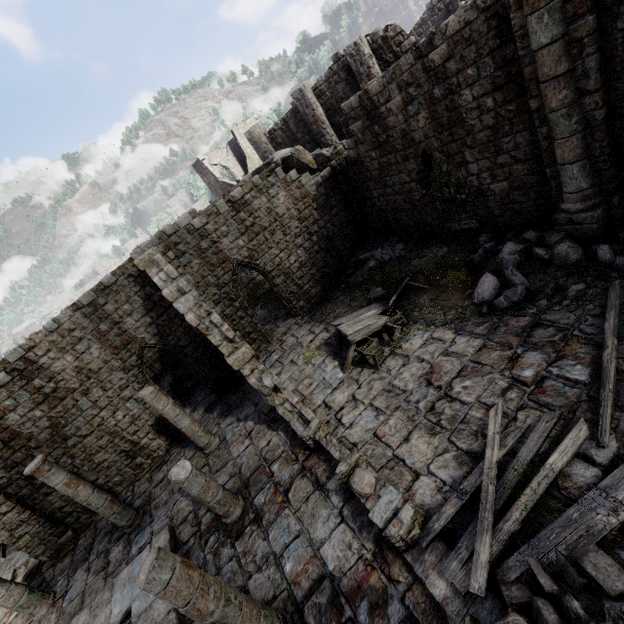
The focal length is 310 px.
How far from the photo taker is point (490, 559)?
16.0ft

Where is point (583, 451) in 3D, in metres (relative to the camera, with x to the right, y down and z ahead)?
(4.74, 2.44, 5.45)

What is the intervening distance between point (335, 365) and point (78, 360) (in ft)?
32.0

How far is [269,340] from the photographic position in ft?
49.9

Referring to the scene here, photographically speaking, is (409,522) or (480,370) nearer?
(409,522)

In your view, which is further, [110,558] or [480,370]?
[110,558]

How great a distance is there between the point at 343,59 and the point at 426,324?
18252 millimetres

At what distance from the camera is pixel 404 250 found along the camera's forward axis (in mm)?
13844

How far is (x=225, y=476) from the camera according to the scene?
10.2 m

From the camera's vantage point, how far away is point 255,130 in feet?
77.4

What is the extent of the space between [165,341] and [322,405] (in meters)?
7.35

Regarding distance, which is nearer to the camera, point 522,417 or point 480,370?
point 522,417

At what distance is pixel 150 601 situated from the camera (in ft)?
25.4

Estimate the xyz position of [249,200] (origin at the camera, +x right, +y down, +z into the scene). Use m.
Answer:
(-2.78, -4.93, 13.79)

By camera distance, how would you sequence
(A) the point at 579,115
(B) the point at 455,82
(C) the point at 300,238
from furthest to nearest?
(C) the point at 300,238 > (B) the point at 455,82 > (A) the point at 579,115

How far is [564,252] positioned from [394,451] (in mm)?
6867

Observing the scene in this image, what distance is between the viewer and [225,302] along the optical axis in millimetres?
13969

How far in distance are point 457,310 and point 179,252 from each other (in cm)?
1075

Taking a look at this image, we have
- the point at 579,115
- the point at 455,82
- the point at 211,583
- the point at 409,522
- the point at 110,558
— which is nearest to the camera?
the point at 211,583

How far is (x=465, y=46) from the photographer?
26.2 ft

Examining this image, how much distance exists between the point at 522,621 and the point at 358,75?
23.7 meters

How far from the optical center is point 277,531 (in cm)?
758

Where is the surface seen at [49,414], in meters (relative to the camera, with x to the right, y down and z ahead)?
(-9.82, 3.85, 11.66)
